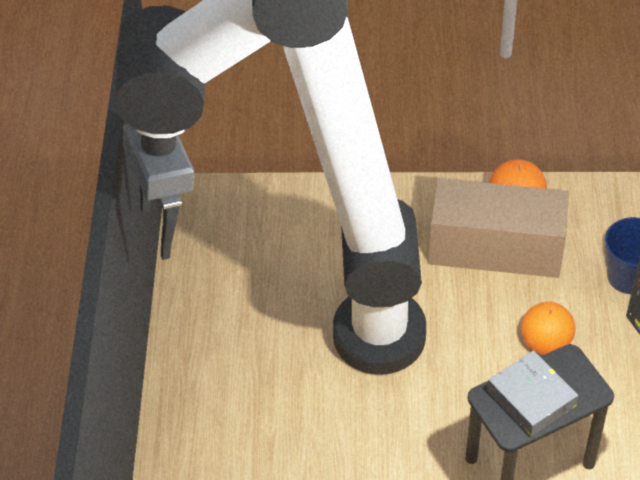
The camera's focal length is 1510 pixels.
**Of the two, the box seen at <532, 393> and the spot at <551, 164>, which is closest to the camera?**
The box seen at <532, 393>

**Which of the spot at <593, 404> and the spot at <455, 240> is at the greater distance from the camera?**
The spot at <455, 240>

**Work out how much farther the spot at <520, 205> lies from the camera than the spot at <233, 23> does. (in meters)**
About 0.52 m

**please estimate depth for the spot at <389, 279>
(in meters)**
About 1.89 m

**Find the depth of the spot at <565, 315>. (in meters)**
About 2.02 m

